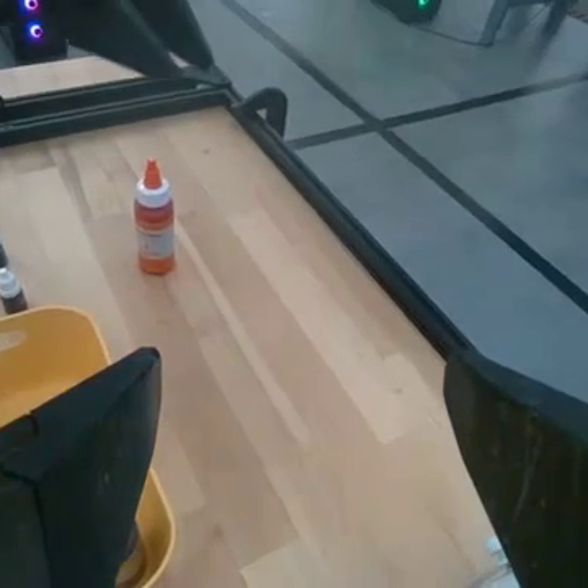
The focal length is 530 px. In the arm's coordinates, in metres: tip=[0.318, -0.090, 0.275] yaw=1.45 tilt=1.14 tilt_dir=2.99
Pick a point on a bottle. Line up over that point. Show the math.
Bottle: at (155, 211)
Going straight down, the gripper lands: below the image
Error right in the image ≈ -0.081 m
Error up in the image ≈ 0.311 m
Image right, in the arm's axes = (cos(yaw), sin(yaw)) = (cos(1.45), sin(1.45)) = (0.121, 0.993)
Image up, in the arm's axes = (-sin(yaw), cos(yaw)) = (-0.993, 0.121)
Move = error right × image right + error up × image up = -0.081 × (0.121, 0.993) + 0.311 × (-0.993, 0.121) = (-0.319, -0.043) m
Target = tip + move = (0.318, -0.090) + (-0.319, -0.043) = (-0.001, -0.133) m
Length of the move = √((-0.319)² + (-0.043)²) = 0.322 m
Lined up before the move (within 0.02 m)? 0.322 ≥ 0.02, so no
